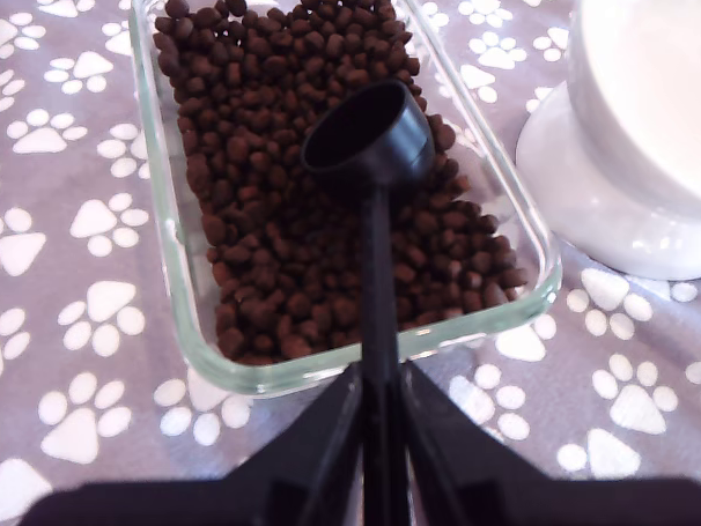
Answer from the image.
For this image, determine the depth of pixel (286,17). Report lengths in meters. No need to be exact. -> I'd say 0.23 meters.
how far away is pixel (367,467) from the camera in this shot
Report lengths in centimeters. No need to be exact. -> It's roughly 11 centimeters from the lens.
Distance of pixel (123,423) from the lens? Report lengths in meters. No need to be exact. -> Depth: 0.19 meters.
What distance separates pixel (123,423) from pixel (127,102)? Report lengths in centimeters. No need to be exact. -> I get 16 centimeters.
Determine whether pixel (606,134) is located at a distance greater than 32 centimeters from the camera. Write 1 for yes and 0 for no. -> 0
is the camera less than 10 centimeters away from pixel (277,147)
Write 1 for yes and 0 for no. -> 0
